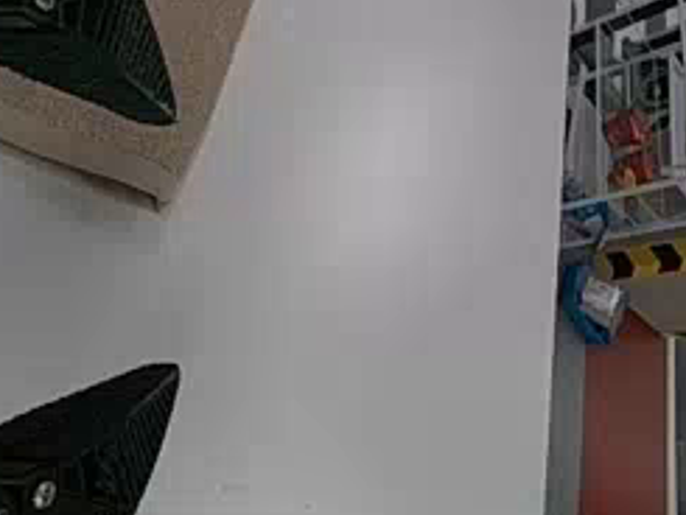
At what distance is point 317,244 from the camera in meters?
0.398

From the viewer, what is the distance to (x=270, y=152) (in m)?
0.384

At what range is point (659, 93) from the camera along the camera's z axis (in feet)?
7.091

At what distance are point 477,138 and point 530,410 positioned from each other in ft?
0.819

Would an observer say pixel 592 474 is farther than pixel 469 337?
Yes

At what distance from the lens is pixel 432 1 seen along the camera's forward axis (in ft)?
1.763

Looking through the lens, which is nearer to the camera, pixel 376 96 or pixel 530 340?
pixel 376 96

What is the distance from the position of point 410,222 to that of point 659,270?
2161 mm

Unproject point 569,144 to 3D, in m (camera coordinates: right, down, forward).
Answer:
(0.829, -0.415, 2.140)

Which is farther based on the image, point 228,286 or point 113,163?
point 228,286

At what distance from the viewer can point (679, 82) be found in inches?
82.45

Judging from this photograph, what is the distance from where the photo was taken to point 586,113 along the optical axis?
7.655 feet

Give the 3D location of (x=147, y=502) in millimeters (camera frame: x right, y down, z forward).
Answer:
(-92, 116, 301)

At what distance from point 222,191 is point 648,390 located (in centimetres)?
281.2

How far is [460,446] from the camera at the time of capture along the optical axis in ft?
1.506

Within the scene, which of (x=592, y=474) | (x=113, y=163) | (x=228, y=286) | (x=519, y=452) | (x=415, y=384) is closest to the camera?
(x=113, y=163)

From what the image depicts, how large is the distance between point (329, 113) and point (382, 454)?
0.235 m

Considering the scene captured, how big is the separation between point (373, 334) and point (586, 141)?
2.145 m

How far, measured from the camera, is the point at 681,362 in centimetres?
311.0

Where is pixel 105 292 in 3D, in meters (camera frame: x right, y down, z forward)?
(-0.113, 0.017, 0.303)

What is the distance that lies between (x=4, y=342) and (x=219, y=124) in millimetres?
161

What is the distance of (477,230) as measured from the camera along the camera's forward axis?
521 millimetres

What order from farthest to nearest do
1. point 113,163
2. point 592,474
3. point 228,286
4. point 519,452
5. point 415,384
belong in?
point 592,474, point 519,452, point 415,384, point 228,286, point 113,163
